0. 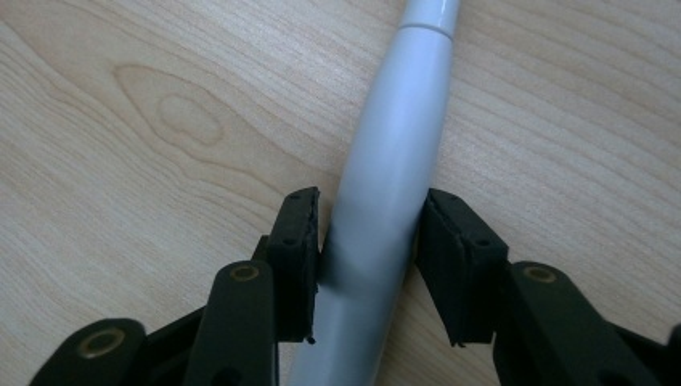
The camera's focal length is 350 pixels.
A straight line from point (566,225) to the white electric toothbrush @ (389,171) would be 6.5 centimeters long.
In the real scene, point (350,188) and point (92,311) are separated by 10.9 centimeters, point to point.
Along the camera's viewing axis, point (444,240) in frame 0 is 7.7 centimeters out.
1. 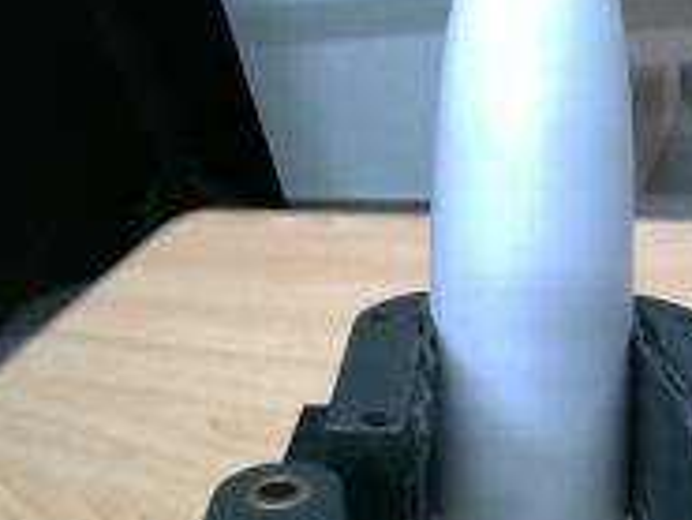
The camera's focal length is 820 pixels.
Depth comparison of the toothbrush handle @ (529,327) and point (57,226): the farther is point (57,226).
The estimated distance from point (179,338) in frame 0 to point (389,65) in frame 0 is 8.6 centimeters.
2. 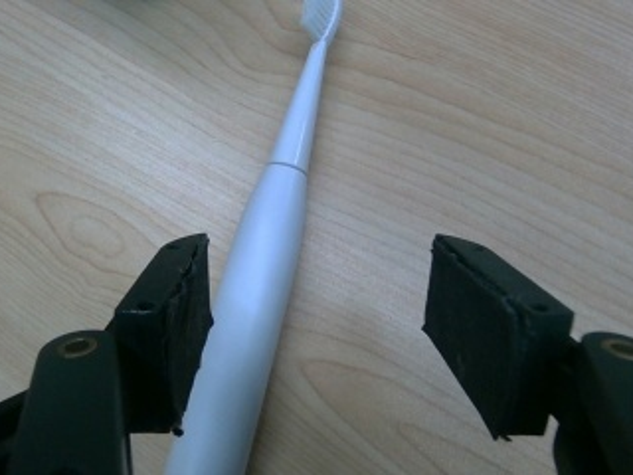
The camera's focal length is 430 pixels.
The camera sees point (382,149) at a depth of 17.5 centimeters.
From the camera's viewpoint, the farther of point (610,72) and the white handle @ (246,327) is point (610,72).
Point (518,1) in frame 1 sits 9.2 centimeters from the camera.
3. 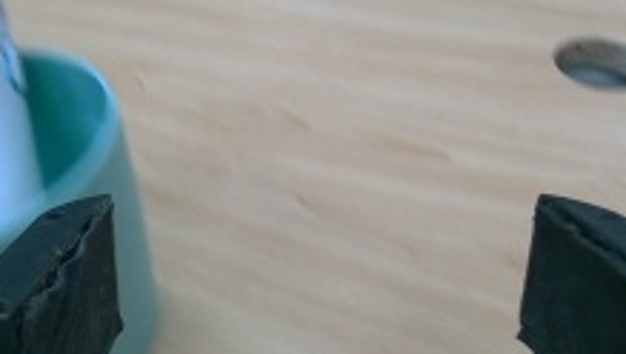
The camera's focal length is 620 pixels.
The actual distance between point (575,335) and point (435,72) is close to 27.8 centimeters.
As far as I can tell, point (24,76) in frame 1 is 138.0 centimeters from the camera.
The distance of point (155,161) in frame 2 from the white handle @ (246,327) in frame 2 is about 8.1 centimeters.
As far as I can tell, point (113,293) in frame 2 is 15.9 centimeters from the camera.
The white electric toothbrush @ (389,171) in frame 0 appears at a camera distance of 8.2 centimeters.
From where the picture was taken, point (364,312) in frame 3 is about 23.9 centimeters away.
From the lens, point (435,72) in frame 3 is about 35.1 centimeters away.
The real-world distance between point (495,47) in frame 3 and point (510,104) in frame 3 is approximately 5.3 centimeters.
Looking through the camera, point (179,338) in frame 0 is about 6.4 centimeters away.
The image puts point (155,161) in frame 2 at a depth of 17.2 centimeters.
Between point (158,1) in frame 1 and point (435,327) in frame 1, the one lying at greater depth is point (158,1) in frame 1.
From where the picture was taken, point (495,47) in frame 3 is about 36.7 centimeters away.
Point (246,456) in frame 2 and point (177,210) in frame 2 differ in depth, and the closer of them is point (246,456) in frame 2.
